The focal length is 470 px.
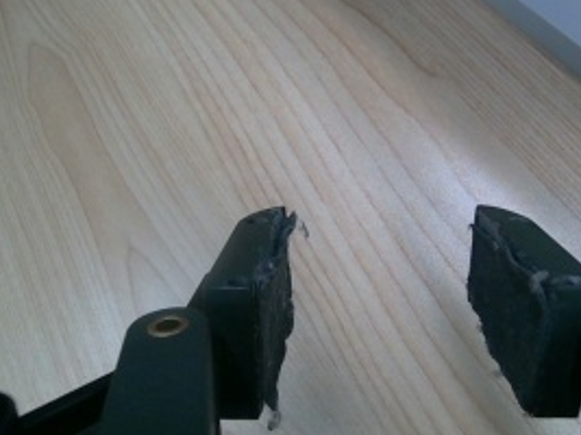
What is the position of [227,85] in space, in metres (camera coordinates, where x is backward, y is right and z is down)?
(-0.194, -0.025, -0.053)

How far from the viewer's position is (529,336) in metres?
0.072

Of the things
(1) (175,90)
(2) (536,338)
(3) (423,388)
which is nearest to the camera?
(2) (536,338)

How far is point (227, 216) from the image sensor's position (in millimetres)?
176

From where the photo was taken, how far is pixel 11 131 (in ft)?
0.752

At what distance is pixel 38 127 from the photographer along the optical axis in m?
0.224

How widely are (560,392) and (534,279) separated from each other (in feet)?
0.063

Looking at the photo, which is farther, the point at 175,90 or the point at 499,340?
the point at 175,90

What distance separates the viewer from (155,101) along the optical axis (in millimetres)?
205

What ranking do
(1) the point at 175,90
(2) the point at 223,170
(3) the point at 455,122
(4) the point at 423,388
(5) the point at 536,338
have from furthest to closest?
(1) the point at 175,90 > (2) the point at 223,170 > (3) the point at 455,122 > (4) the point at 423,388 > (5) the point at 536,338

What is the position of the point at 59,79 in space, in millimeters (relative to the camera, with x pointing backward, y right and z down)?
(-229, -105, -63)

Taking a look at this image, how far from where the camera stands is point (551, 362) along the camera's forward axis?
70 mm

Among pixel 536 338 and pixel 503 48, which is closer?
pixel 536 338

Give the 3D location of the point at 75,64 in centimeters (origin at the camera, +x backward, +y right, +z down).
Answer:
(-22.8, -9.8, -7.0)

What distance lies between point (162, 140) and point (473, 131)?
12.1 cm

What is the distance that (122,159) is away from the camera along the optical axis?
20.1 centimetres

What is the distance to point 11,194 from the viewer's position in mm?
217

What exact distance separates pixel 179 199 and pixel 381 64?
0.091 metres

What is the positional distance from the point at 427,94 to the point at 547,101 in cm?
3.9

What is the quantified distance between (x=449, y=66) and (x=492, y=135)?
0.103 ft

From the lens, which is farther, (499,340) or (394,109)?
(394,109)

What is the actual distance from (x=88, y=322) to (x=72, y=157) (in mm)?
72

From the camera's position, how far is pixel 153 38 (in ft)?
0.710
